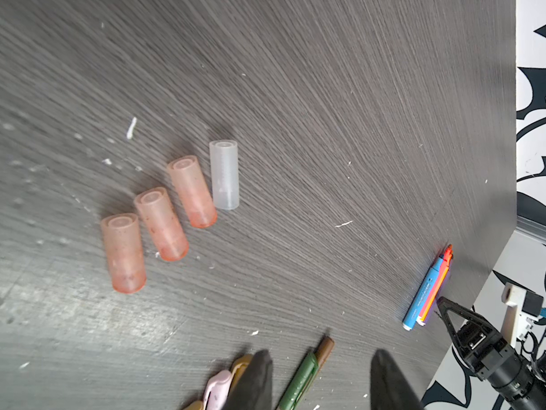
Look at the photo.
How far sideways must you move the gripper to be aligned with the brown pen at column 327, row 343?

Estimate: 1.2 cm right.

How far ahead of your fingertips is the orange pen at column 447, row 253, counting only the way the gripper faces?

Around 33.0 cm forward.

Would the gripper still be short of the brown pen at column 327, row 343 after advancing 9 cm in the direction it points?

Yes.

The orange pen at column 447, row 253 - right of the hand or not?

Yes.

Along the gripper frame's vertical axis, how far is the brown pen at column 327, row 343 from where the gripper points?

It's 18.5 cm down.

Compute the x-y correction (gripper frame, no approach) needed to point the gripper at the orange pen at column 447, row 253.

It's 21.0 cm right and 20.1 cm down.

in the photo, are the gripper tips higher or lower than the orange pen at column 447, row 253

The gripper tips are lower in the photo.

